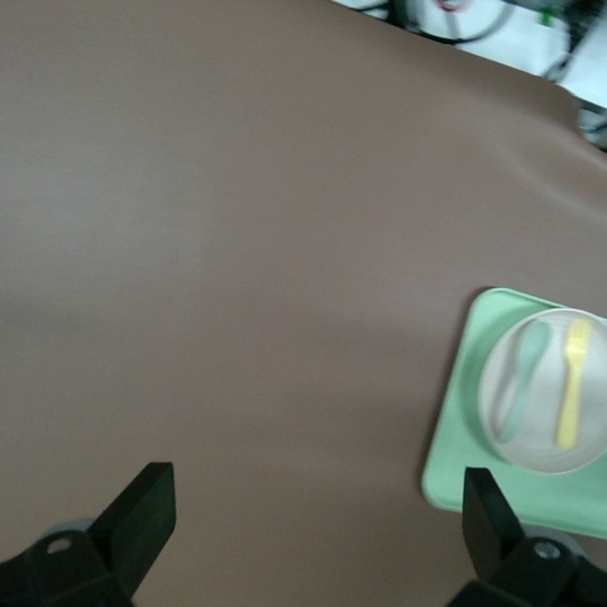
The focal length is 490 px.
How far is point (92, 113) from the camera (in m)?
0.48
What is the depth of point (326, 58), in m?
0.52
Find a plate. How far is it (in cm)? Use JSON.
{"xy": [601, 405], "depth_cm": 59.4}
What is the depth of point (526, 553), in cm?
10.4
